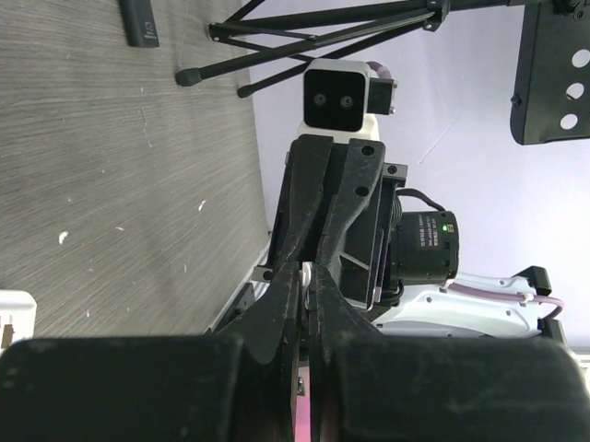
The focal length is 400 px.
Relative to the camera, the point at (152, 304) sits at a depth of 0.39 m.
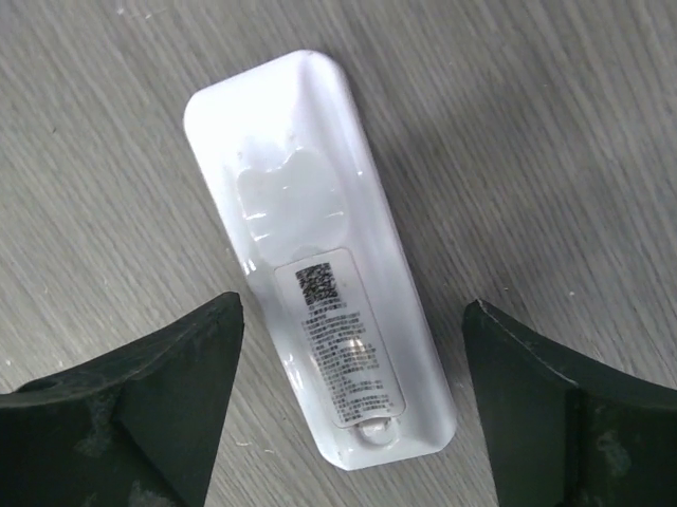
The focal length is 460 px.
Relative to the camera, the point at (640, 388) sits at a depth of 0.07 m.
